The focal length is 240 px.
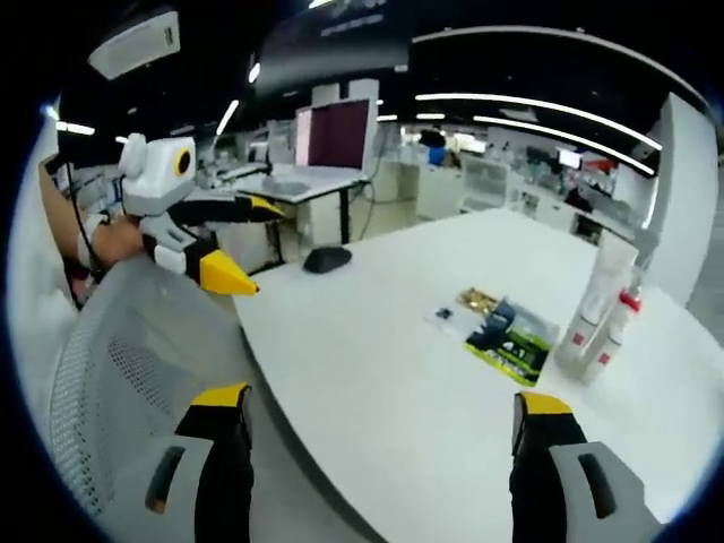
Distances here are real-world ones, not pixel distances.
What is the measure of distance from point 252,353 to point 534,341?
0.408 metres

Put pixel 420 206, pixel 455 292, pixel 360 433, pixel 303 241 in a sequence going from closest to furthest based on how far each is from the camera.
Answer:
pixel 360 433 → pixel 455 292 → pixel 303 241 → pixel 420 206

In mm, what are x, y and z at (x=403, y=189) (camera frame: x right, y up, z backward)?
(405, 1482, -3572)

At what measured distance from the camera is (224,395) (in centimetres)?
7.9

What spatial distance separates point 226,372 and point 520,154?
5.856 m

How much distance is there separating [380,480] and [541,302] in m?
0.408

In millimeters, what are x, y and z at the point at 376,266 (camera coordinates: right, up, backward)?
(-3, 34, -477)

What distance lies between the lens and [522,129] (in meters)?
3.714

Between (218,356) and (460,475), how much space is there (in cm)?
31.6

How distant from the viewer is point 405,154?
296.9 centimetres

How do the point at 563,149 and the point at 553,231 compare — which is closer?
the point at 553,231

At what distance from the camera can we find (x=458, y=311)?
0.363m

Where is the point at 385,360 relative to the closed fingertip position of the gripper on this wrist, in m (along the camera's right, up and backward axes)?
(-0.002, -0.038, -0.153)

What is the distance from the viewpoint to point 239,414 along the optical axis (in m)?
0.070

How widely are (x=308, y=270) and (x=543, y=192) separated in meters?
2.740

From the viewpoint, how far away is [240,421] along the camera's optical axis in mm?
67

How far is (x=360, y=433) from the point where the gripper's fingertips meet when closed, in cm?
11.9

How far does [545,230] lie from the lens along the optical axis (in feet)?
2.634

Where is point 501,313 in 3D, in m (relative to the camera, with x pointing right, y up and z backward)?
(0.201, -0.049, -0.350)

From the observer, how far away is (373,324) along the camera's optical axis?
0.336 meters

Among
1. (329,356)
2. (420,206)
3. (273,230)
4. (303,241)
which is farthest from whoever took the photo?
(420,206)

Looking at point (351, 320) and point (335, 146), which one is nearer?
point (351, 320)

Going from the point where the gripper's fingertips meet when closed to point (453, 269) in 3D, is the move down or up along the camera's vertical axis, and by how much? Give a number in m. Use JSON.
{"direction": "up", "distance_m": 0.083}

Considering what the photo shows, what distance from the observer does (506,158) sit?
4342 mm

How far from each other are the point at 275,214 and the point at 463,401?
30.0 centimetres

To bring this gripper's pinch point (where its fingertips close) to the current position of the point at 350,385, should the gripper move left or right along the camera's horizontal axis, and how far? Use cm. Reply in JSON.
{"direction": "left", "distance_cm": 4.2}

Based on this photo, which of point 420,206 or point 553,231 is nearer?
point 553,231
